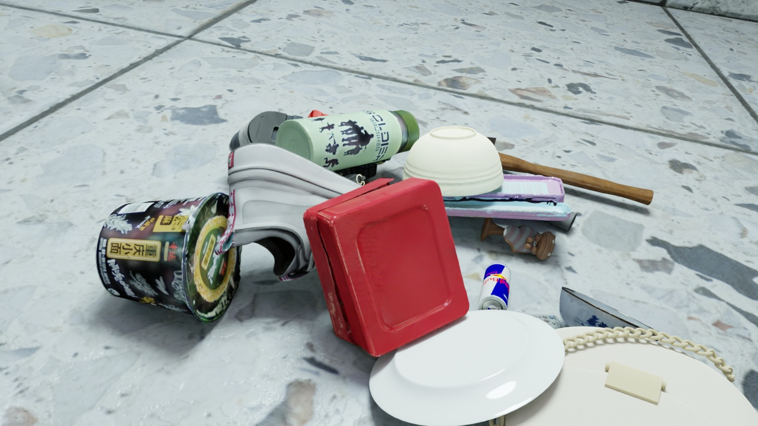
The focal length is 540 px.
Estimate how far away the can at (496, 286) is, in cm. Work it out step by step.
Edges: (498, 262), (492, 309)
Real size across the line of sight: about 5.6 cm
Size in the image = sqrt((498 - 492)^2 + (309 - 262)^2) = 47 px
Distance = focal length * real size / size in the image = 540 * 5.6 / 47 = 64.3 cm
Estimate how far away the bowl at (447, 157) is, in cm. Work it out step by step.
Edges: (403, 167), (502, 167)
Real size across the line of sight: about 14.6 cm
Size in the image = 502 - 403 = 99 px
Distance = focal length * real size / size in the image = 540 * 14.6 / 99 = 79.6 cm
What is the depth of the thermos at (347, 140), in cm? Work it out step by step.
Edges: (274, 144), (419, 128)
Real size across the line of sight: about 20.7 cm
Size in the image = sqrt((419 - 274)^2 + (144 - 128)^2) = 146 px
Distance = focal length * real size / size in the image = 540 * 20.7 / 146 = 76.6 cm
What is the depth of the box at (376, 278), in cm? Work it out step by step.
Edges: (365, 184), (409, 343)
Real size across the line of sight: about 17.1 cm
Size in the image = sqrt((409 - 365)^2 + (343 - 184)^2) = 165 px
Distance = focal length * real size / size in the image = 540 * 17.1 / 165 = 56.0 cm
